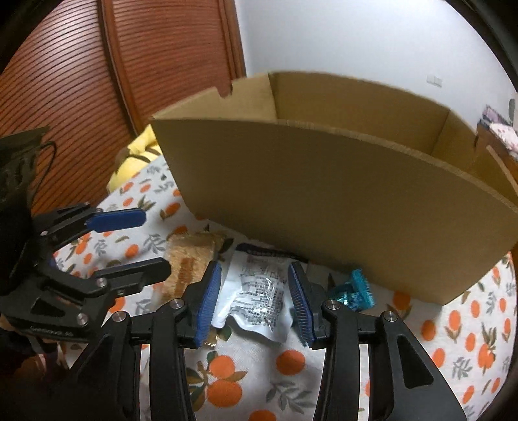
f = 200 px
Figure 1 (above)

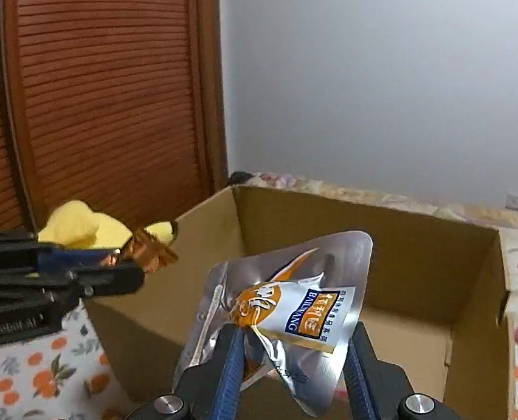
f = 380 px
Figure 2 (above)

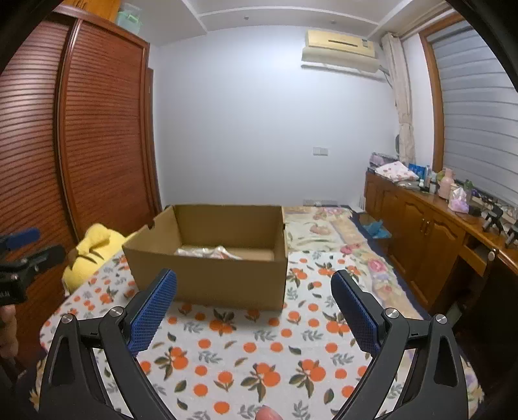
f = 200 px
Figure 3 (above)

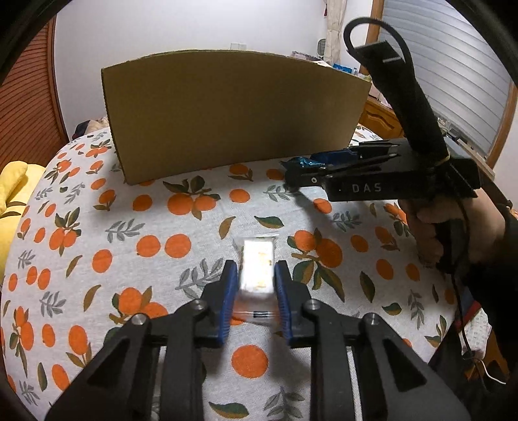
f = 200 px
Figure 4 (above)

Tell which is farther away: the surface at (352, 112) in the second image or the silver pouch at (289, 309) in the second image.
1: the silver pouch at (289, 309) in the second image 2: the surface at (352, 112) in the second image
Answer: 2
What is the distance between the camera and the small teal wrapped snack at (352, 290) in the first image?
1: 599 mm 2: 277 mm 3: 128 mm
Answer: 3
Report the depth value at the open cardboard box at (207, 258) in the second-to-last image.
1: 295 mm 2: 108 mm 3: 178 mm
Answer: 1
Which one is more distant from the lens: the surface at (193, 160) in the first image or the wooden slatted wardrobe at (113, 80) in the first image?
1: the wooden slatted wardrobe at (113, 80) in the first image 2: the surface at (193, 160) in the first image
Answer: 1
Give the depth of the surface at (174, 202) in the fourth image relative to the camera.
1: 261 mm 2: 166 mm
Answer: 2
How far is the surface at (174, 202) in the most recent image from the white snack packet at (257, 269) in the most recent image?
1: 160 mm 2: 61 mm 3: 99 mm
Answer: 3
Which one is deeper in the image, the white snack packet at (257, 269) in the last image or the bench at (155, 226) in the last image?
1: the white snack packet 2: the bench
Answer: 2
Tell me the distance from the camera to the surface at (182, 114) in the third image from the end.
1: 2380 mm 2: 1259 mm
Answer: 2
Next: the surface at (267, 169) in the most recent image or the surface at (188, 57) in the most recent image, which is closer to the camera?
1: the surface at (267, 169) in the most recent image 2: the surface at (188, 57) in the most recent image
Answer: 2
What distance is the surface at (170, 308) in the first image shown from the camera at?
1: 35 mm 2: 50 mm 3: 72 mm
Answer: 3
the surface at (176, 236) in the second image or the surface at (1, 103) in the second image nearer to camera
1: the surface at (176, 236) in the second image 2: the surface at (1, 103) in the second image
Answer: 1
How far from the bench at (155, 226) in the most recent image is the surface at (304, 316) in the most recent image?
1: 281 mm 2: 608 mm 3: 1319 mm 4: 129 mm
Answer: 4
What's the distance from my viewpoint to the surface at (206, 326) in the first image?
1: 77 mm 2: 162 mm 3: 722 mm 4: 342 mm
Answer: 1
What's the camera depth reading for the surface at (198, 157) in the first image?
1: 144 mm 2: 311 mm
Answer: 1
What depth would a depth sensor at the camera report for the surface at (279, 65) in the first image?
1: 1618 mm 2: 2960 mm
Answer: 1
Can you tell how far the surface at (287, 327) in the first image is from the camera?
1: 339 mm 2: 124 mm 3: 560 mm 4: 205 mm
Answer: 2
